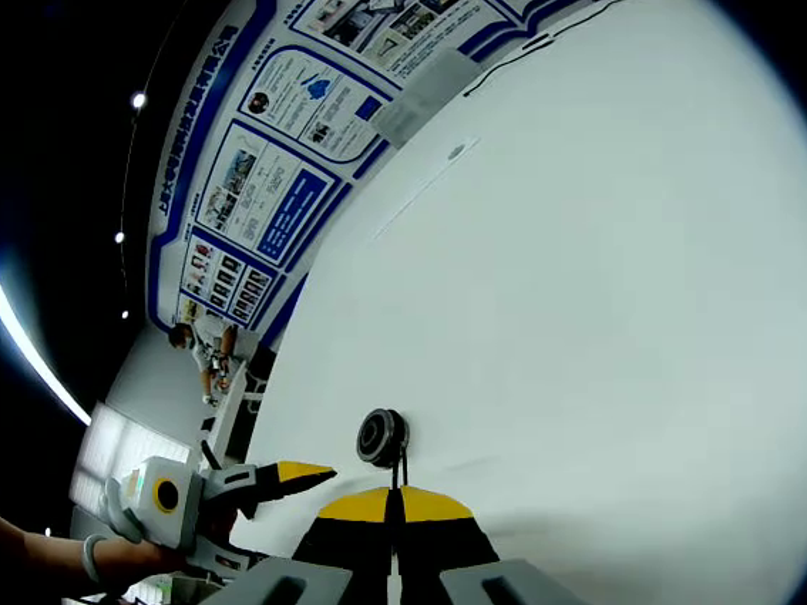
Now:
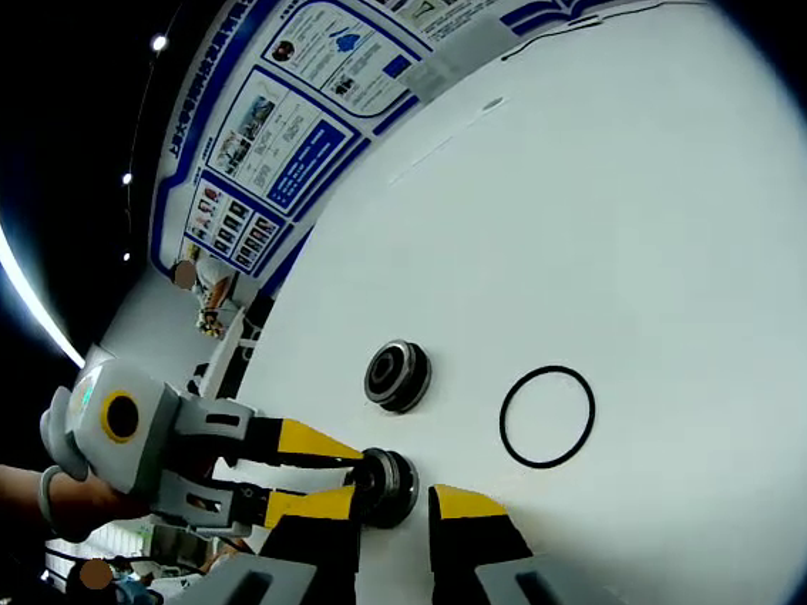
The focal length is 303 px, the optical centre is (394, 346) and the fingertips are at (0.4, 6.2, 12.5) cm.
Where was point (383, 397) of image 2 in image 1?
[371, 458]
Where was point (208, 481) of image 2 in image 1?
[230, 547]
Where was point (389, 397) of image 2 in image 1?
[376, 458]
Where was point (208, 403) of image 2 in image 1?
[223, 472]
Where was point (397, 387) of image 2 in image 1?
[382, 449]
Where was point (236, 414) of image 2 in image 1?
[246, 471]
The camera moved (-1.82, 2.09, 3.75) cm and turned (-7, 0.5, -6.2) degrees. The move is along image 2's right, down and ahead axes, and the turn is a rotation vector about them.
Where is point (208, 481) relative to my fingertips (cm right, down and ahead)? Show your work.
Same point in image 1: (230, 547)
Lens distortion: too large to triangulate
Estimated depth ≈ 13.6 cm
Right of the camera ≈ -10.6 cm
Down from the camera ≈ 7.7 cm
From the fingertips = (right, down, depth) - fingertips = (-10.6, 7.7, 13.6) - (0.4, 6.2, 12.5) = (-11.0, 1.5, 1.1) cm
Would closing now pinch that exact spot? no
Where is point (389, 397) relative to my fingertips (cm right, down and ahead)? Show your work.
Same point in image 1: (376, 458)
Lens distortion: too large to triangulate
Estimated depth ≈ 17.0 cm
Right of the camera = (x - centre x) × depth / focal length = (389 - 394) × 17.0 / 303 = -0.3 cm
Down from the camera = (y - centre y) × depth / focal length = (397 - 346) × 17.0 / 303 = 2.9 cm
From the fingertips = (right, down, depth) - fingertips = (-0.3, 2.9, 17.0) - (0.4, 6.2, 12.5) = (-0.7, -3.3, 4.5) cm
Would closing now pinch that exact spot? no
